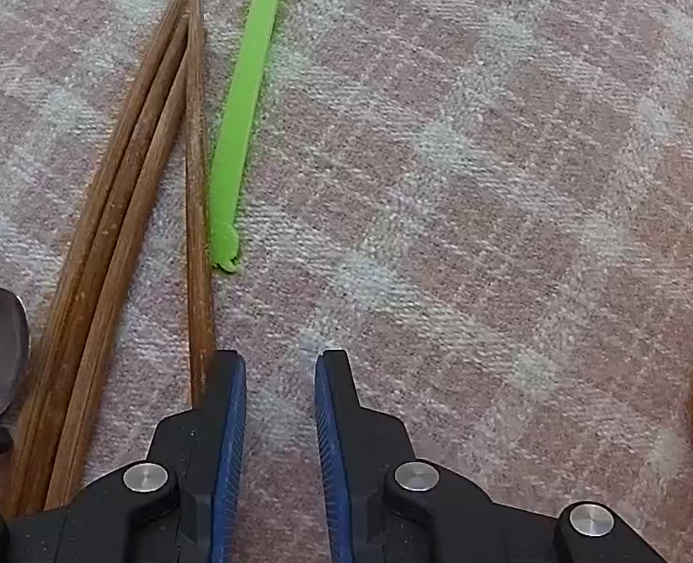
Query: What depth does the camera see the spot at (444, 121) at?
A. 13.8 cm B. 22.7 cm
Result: A. 13.8 cm
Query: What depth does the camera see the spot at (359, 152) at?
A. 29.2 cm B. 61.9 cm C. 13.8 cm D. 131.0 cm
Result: C. 13.8 cm
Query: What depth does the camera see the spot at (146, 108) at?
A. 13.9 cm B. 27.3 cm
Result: A. 13.9 cm
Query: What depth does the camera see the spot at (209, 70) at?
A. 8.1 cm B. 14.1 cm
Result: B. 14.1 cm
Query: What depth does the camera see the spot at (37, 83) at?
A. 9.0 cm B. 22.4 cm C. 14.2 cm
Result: C. 14.2 cm
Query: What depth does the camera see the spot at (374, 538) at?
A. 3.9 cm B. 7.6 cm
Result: B. 7.6 cm
